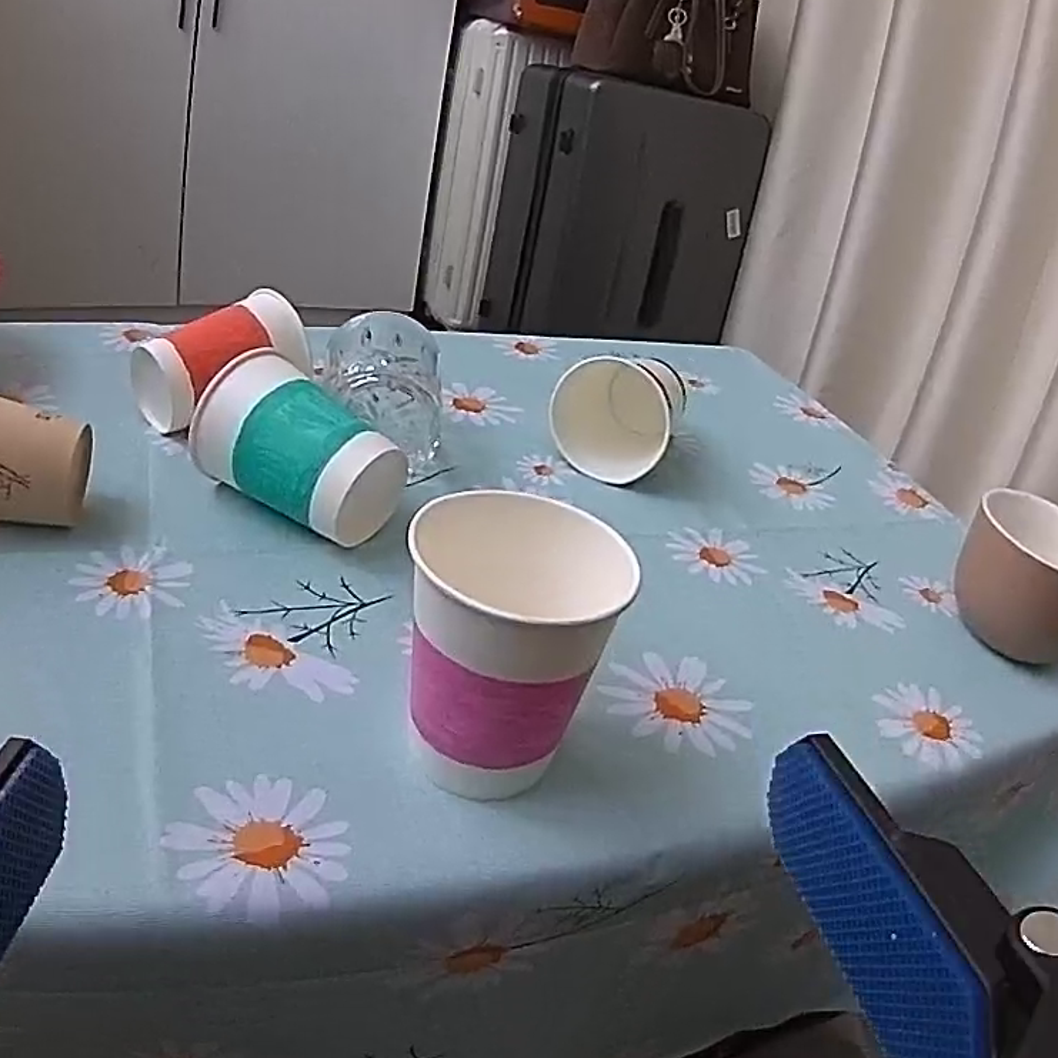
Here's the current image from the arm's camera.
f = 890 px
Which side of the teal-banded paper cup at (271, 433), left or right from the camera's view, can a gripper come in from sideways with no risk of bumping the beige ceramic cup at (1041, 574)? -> left
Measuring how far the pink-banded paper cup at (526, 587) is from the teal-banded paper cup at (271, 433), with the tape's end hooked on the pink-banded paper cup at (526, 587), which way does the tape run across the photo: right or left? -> left
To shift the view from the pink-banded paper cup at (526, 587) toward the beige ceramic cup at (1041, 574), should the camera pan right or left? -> right
